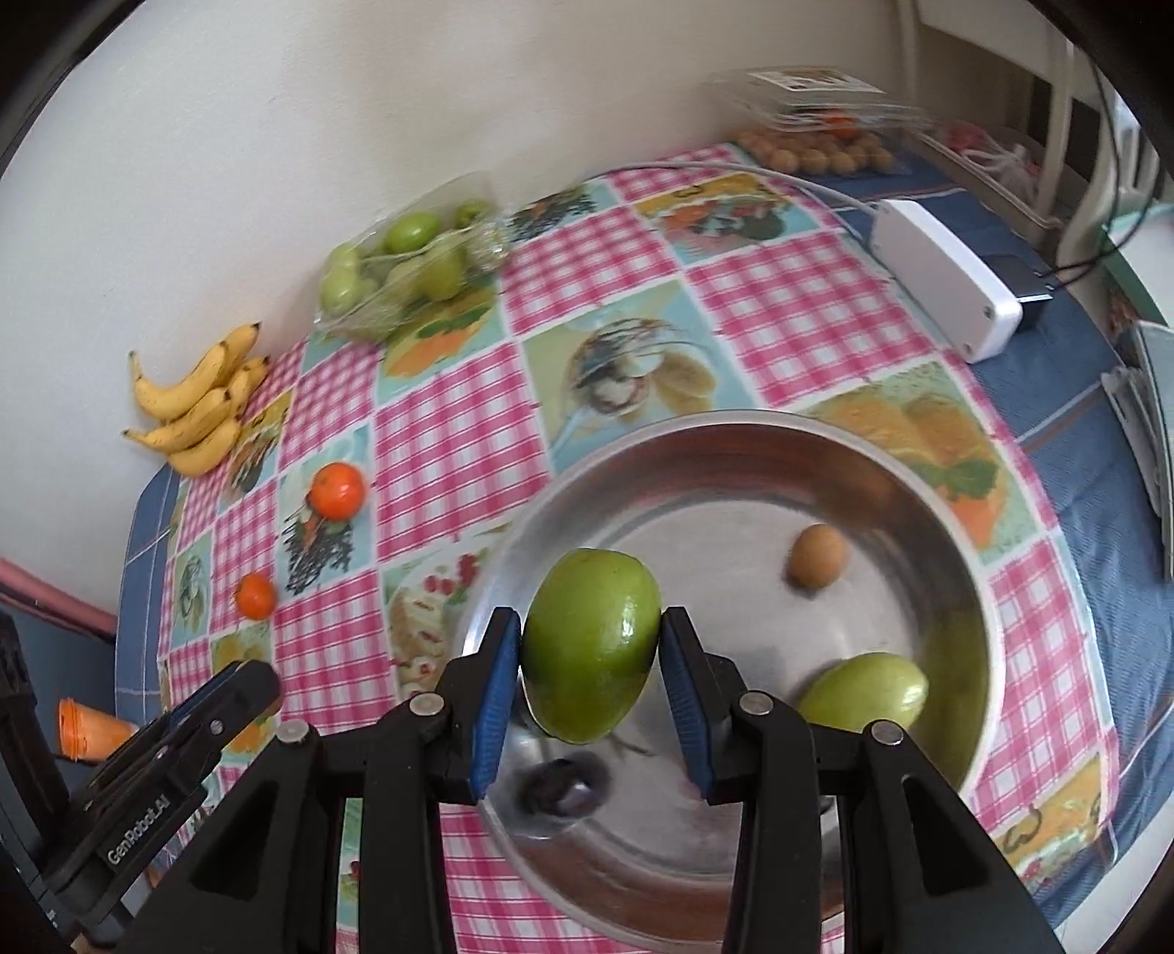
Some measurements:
Next, the distance between the small brown fruit at pixel (x=816, y=554) and the large green fruit at pixel (x=591, y=660).
Answer: around 0.116m
Next, the distance between the dark fruit at pixel (x=559, y=792) and the bowl at pixel (x=734, y=500).
Answer: around 0.153m
how wide would u say the large green fruit at pixel (x=591, y=660) is
Answer: around 0.034m
